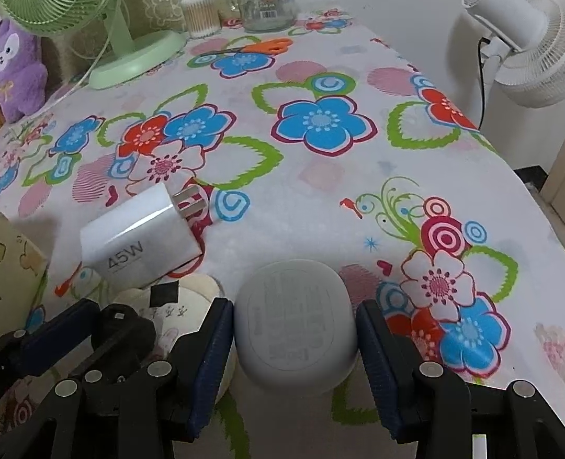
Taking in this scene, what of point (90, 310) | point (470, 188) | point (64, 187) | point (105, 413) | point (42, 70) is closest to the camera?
point (105, 413)

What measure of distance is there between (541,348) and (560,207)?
4.036 ft

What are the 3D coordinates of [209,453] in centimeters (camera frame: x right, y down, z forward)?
(-3.3, 10.0, 11.6)

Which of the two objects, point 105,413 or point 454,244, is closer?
point 105,413

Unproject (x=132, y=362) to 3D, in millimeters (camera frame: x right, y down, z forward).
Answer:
(-62, 55, 115)

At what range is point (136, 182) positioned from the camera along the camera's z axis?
233mm

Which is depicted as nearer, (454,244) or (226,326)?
(226,326)

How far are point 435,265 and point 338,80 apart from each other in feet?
0.69

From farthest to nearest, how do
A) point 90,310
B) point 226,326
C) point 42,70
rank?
point 42,70, point 90,310, point 226,326

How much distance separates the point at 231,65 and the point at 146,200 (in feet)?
0.85

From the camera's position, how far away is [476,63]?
0.61m

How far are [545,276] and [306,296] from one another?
0.14 meters

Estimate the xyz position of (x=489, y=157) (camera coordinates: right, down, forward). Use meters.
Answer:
(0.151, -0.052, 0.196)

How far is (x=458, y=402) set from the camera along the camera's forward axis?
0.196 feet

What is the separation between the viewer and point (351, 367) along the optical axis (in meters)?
0.10

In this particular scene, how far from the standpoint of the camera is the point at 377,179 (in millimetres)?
198

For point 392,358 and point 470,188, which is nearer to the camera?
point 392,358

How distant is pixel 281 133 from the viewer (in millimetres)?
240

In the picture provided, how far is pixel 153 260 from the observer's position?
6.31 inches

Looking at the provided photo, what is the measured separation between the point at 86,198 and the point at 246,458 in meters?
0.23

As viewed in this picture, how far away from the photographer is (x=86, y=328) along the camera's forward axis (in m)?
0.13

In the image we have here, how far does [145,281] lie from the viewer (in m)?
0.17

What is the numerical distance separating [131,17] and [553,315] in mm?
688
